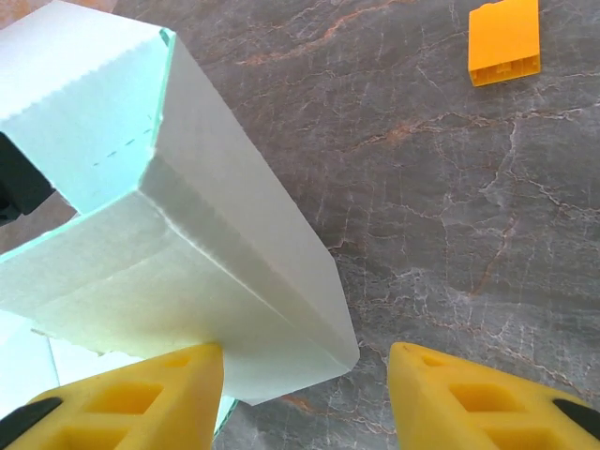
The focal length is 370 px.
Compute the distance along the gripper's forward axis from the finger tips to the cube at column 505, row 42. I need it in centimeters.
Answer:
13.5
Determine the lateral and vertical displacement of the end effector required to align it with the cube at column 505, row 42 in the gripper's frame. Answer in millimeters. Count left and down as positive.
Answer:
-101, -74
